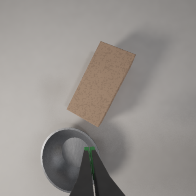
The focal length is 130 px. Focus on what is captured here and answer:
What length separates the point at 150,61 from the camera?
224 millimetres

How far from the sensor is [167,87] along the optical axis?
0.219 m

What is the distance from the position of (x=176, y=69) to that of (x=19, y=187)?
0.364m

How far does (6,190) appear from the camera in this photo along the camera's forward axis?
245 mm

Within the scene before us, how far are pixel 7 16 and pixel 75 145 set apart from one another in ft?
1.052

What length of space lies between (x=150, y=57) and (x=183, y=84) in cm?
6.8

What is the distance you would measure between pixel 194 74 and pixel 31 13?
1.079 feet

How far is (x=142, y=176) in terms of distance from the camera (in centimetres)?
21.6

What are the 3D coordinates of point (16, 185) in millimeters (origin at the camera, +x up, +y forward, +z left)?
(-179, 243, 168)

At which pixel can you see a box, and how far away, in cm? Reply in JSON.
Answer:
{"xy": [101, 83], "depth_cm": 18.1}

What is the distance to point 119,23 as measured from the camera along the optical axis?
23.3 cm

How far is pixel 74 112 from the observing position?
184mm

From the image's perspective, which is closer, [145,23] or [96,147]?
[96,147]

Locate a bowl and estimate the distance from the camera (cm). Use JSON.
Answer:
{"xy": [65, 156], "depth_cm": 22.9}

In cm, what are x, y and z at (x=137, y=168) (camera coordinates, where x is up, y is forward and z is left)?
(-11.5, 21.7, -6.2)

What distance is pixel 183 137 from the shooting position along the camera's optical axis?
0.212 metres

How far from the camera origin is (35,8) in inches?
10.16
